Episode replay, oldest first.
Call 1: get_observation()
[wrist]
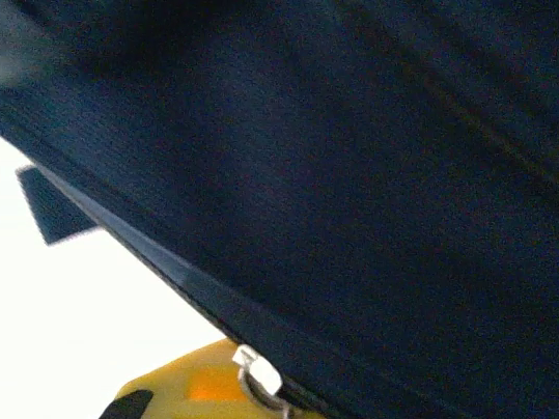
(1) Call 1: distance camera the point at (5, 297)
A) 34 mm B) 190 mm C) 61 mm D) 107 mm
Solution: B
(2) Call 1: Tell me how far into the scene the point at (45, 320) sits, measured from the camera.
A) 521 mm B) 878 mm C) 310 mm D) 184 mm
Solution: D
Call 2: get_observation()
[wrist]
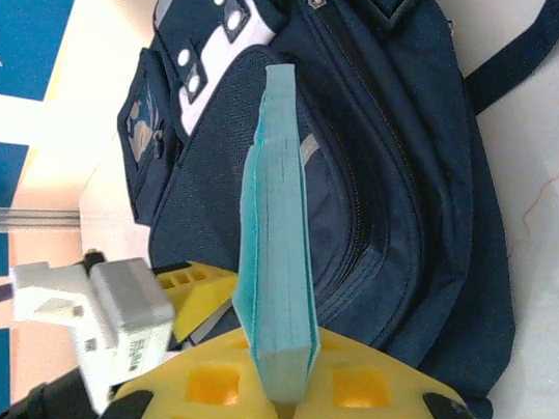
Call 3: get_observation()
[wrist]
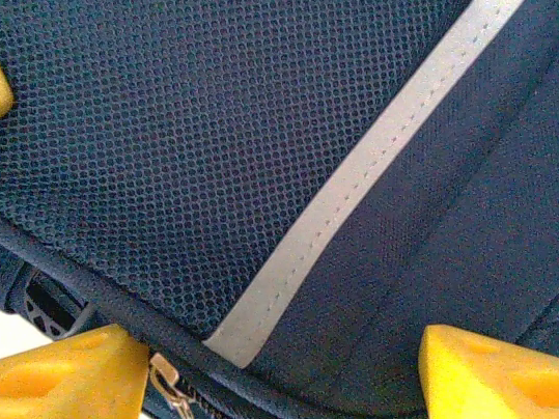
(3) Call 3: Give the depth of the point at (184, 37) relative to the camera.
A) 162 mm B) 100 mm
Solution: B
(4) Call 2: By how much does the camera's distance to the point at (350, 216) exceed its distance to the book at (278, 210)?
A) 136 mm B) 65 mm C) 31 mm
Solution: A
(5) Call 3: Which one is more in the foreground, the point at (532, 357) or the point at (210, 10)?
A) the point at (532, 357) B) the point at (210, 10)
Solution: A
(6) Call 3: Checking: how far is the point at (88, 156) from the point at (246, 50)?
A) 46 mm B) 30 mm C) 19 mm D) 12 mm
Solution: A
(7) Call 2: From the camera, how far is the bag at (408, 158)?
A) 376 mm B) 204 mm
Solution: B
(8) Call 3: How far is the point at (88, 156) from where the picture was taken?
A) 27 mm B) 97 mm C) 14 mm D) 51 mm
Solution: B
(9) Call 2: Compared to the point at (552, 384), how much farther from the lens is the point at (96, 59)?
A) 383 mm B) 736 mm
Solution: A
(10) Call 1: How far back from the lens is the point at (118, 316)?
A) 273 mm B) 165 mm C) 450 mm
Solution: B
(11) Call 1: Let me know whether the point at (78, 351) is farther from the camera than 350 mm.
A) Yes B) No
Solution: B
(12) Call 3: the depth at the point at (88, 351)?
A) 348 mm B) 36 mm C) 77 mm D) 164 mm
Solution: C
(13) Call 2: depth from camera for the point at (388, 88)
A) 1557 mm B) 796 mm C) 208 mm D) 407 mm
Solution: C
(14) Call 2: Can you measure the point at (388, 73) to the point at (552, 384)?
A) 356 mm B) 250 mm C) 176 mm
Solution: C
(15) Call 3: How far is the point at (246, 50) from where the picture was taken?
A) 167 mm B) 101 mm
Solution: B
